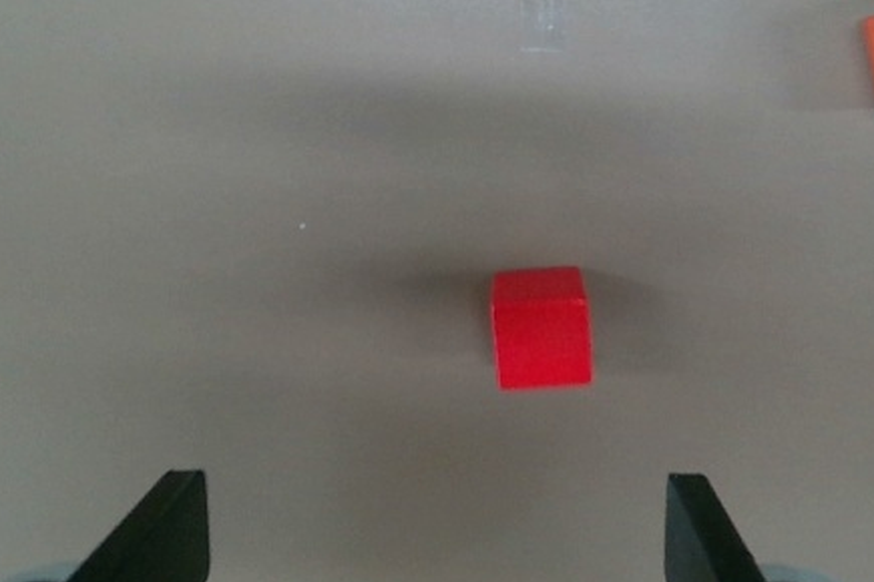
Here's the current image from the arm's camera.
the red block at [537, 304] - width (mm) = 50
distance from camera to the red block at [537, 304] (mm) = 400
